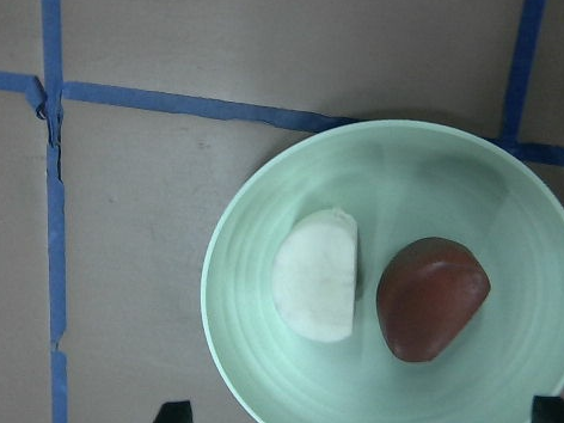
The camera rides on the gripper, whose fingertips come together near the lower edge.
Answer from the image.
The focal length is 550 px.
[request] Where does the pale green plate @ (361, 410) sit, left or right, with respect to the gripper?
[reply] right
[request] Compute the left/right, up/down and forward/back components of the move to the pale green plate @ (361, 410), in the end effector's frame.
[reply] Right: 11 millimetres, down: 58 millimetres and forward: 122 millimetres
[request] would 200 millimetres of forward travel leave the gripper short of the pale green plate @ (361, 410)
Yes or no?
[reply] No
